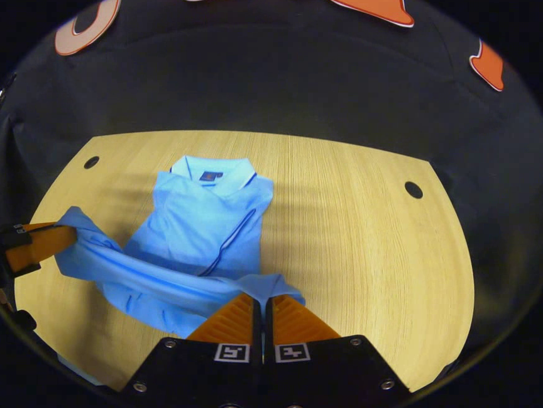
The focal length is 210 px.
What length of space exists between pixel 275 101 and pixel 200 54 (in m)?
0.213

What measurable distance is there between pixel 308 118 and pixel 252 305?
0.469 meters

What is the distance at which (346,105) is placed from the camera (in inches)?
15.54

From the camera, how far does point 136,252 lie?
0.890 ft

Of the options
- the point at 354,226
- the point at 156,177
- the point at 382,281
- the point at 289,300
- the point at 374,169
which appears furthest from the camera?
the point at 374,169

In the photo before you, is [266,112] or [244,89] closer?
[244,89]

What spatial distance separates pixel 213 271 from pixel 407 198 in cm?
43.6

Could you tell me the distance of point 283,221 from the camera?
1.113 feet

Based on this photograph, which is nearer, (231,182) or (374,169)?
(231,182)

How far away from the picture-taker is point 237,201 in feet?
1.126

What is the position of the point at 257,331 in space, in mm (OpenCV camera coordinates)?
(-6, 78, 88)

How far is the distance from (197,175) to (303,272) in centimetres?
30.1

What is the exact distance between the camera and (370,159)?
0.473 meters

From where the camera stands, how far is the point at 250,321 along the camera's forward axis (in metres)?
0.098

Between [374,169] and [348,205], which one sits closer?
[348,205]

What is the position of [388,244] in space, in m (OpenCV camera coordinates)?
(0.212, 0.082, 0.313)

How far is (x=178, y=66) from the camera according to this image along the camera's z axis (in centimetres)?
30.7

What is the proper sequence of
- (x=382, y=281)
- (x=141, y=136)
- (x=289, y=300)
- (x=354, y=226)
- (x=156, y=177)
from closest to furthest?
(x=289, y=300)
(x=382, y=281)
(x=354, y=226)
(x=156, y=177)
(x=141, y=136)

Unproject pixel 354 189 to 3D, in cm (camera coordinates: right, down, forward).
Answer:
(17.5, -3.5, 39.9)

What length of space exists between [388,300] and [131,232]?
0.462 m

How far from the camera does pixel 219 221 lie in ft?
1.055

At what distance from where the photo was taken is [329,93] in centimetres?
37.3

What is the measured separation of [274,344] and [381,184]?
441mm
